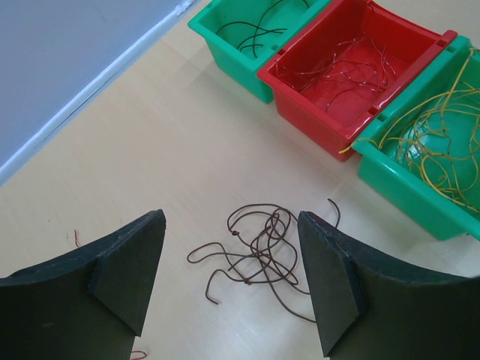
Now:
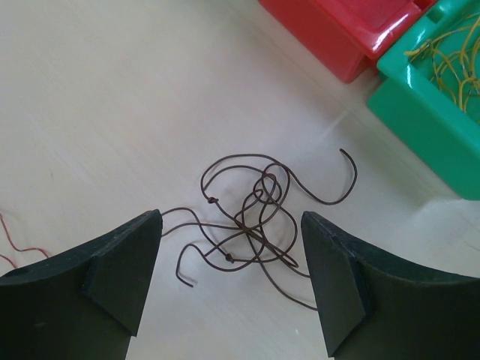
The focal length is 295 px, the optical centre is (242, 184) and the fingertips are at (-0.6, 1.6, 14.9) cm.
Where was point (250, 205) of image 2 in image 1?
[263, 240]
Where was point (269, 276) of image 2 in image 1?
[276, 294]
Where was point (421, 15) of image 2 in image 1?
[373, 118]
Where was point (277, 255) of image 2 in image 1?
[283, 276]
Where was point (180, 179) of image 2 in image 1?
[213, 223]
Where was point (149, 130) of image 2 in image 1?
[193, 189]
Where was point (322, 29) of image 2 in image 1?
[318, 128]
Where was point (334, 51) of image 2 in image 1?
[329, 141]
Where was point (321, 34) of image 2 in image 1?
[318, 131]
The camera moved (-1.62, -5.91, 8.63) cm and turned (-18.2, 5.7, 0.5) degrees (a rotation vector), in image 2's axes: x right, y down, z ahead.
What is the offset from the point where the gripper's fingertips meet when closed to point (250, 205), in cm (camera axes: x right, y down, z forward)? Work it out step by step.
Same point in image 1: (263, 240)
Lens distortion: small
With the camera's turn undone = (263, 240) rotated by (18.2, -5.7, -0.5) degrees = (233, 145)
Shift in y = 145 - 205 = -60 px
Pixels from centre = 145 - 184 = -39 px
Depth = (focal length × move down - pixels from centre × move ahead) / shift = (295 × (-5.91) - (-39) × 8.63) / (-60) = (-1743.45 - (-336.57)) / (-60) = -1406.88 / (-60) = 23.4 cm
Right of the camera = (x - centre x) × depth / focal length = (250 - 242) × 23.4 / 295 = 0.6 cm
Down from the camera = (y - centre y) × depth / focal length = (205 - 184) × 23.4 / 295 = 1.7 cm
Offset = (right, down, depth) - fingertips = (0.6, 1.7, 23.4) - (-0.6, 1.6, 14.9) = (1.2, 0.1, 8.5) cm
Would closing now pinch that exact spot? no
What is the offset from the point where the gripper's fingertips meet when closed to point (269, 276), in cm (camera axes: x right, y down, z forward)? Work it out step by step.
Same point in image 1: (276, 294)
Lens distortion: small
With the camera's turn undone = (276, 294) rotated by (18.2, -5.7, -0.5) degrees = (246, 195)
Shift in y = 195 - 276 = -81 px
Pixels from centre = 195 - 184 = 11 px
Depth = (focal length × move down - pixels from centre × move ahead) / shift = (295 × (-5.91) - 11 × 8.63) / (-81) = (-1743.45 - 94.93) / (-81) = -1838.38 / (-81) = 22.7 cm
Right of the camera = (x - centre x) × depth / focal length = (269 - 242) × 22.7 / 295 = 2.1 cm
Down from the camera = (y - centre y) × depth / focal length = (276 - 184) × 22.7 / 295 = 7.1 cm
Offset = (right, down, depth) - fingertips = (2.1, 7.1, 22.7) - (-0.6, 1.6, 14.9) = (2.7, 5.5, 7.8) cm
Would closing now pinch that exact spot? no
